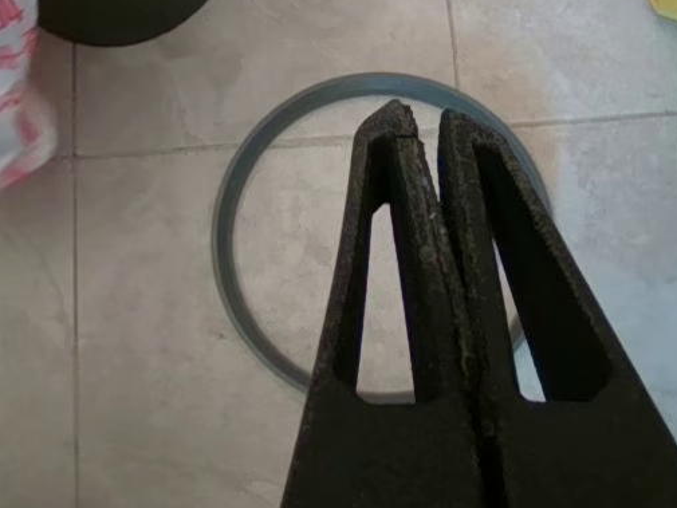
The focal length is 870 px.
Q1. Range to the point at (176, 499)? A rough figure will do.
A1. Roughly 26 inches from the viewpoint.

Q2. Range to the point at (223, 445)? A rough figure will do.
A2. Roughly 26 inches from the viewpoint.

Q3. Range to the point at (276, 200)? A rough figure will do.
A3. Roughly 26 inches from the viewpoint.

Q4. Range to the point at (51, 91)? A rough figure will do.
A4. Roughly 27 inches from the viewpoint.

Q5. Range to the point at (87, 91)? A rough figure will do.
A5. Roughly 27 inches from the viewpoint.

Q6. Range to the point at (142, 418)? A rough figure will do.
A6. Roughly 26 inches from the viewpoint.

